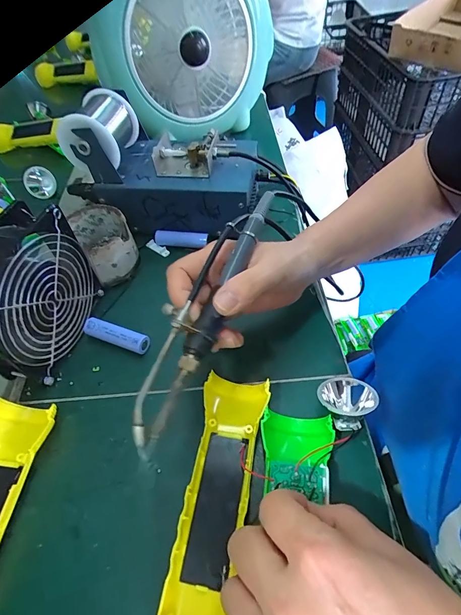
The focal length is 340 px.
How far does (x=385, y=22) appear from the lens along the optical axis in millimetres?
1219

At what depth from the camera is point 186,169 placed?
38.7 cm

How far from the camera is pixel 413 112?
908mm

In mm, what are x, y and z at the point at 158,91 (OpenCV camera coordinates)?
(-123, -365, 567)

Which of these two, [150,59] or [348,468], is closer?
[348,468]

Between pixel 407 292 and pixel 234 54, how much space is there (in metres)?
0.849

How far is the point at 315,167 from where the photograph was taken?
0.770m

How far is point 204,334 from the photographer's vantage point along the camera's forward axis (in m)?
0.221

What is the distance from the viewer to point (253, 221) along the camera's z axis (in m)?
0.261

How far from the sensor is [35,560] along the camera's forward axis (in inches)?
9.01

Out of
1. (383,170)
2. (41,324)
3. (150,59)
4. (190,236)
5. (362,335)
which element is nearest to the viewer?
(41,324)

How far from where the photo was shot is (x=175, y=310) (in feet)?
0.735

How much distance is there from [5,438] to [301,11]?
5.315ft

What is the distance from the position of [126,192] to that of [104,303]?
12.8 cm

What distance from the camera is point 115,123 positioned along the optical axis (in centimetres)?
37.8

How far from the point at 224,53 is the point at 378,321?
0.856m

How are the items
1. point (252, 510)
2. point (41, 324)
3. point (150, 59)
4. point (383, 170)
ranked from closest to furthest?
1. point (252, 510)
2. point (41, 324)
3. point (383, 170)
4. point (150, 59)

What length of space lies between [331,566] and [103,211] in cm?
37.9

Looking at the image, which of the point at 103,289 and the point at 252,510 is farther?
the point at 103,289

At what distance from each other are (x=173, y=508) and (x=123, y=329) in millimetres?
162

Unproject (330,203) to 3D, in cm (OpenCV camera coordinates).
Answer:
(24.2, -25.1, 81.3)

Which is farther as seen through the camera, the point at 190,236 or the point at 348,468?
the point at 190,236

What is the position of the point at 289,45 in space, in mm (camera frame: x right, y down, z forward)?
(217, -957, 1227)
